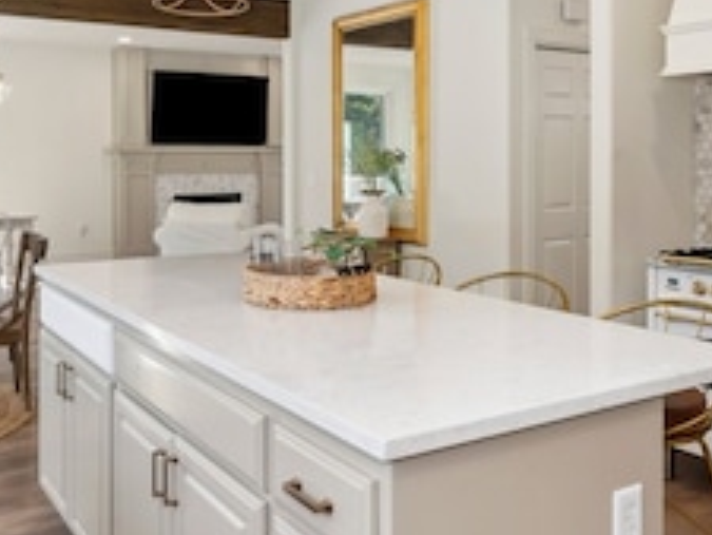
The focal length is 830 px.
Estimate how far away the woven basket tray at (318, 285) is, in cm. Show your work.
Endpoints: (242, 285), (377, 285)
True size ≈ 36.8 cm
Size in the image = 377 - 242 = 135 px
Distance = focal length · true size / size in the image = 830 · 36.8 / 135 = 226.3 cm
